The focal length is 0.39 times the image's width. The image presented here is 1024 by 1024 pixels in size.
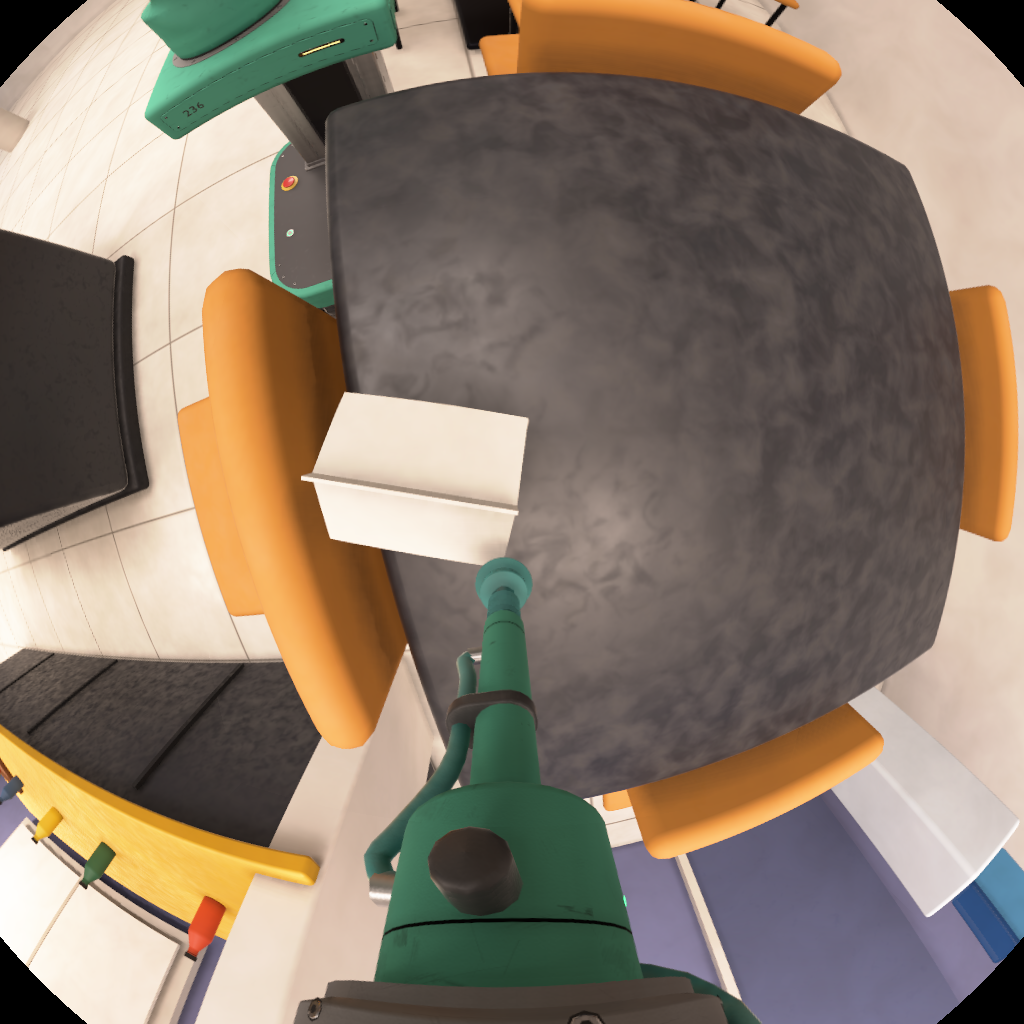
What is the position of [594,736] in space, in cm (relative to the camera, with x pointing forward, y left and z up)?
(40.7, -9.5, -25.9)

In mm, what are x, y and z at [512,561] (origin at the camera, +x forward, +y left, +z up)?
(224, 0, -28)

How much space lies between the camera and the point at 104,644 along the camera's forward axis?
1.211 meters

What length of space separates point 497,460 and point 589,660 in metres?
0.254

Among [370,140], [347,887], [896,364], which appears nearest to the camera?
[370,140]

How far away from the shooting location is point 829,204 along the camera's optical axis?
0.273 meters

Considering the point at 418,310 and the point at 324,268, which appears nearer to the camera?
the point at 418,310

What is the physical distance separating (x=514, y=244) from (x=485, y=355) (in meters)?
0.106

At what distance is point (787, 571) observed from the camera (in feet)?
1.215

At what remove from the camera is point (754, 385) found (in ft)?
1.068

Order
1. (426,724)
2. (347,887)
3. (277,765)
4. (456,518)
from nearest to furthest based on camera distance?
(456,518) → (347,887) → (277,765) → (426,724)

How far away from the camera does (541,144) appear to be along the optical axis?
26.7 cm

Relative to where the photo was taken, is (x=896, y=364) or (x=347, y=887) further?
(x=347, y=887)

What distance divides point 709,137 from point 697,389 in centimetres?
30.6

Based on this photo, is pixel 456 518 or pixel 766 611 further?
pixel 766 611

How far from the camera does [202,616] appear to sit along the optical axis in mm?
1177

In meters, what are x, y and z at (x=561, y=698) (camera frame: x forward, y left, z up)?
(0.392, -0.052, -0.198)

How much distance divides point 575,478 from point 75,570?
7.808ft

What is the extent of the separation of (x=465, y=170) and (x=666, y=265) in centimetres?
20.6

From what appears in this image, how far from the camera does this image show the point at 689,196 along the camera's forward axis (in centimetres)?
28.1

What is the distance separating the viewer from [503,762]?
0.273 feet

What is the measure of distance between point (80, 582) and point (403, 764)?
1.884 m

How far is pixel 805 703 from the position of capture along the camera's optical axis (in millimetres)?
421
